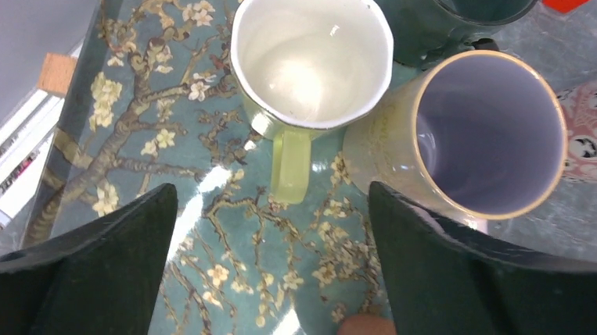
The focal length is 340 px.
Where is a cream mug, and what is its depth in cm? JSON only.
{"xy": [458, 140], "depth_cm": 24.1}
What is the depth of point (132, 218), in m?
0.105
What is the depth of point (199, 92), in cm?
27.4
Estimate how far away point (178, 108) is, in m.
0.271
